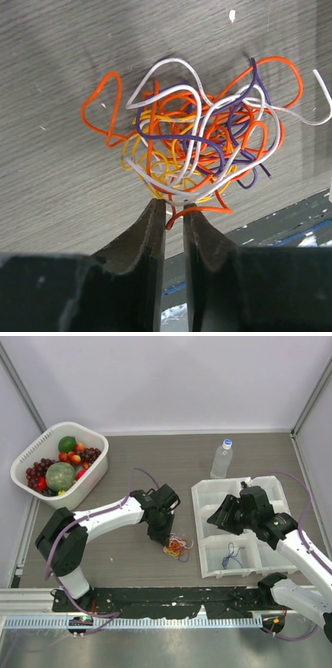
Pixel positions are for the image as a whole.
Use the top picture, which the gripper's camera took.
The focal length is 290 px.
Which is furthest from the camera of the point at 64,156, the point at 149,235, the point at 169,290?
the point at 169,290

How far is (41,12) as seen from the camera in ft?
0.41

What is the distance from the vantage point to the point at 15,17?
123 millimetres

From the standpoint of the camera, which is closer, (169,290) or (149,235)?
(149,235)

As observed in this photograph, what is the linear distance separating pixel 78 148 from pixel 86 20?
0.229 feet

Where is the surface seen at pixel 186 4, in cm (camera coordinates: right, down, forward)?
(1.0, -7.5, 13.5)

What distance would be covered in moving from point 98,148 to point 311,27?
140 mm

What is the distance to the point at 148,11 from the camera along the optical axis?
0.13 m

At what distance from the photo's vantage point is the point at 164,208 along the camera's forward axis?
13.1cm

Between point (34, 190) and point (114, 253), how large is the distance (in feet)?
0.41

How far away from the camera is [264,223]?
0.28 m

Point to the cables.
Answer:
(197, 147)

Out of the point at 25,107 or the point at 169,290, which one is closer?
the point at 25,107

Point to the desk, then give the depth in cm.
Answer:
(25, 80), 14.0 cm

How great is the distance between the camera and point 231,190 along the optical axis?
0.23 metres

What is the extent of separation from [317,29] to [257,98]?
0.05 metres

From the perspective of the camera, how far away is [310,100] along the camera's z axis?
0.628 feet

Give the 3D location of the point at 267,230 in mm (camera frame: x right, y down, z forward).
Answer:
(104, 67, 292)

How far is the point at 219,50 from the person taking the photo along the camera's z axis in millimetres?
154
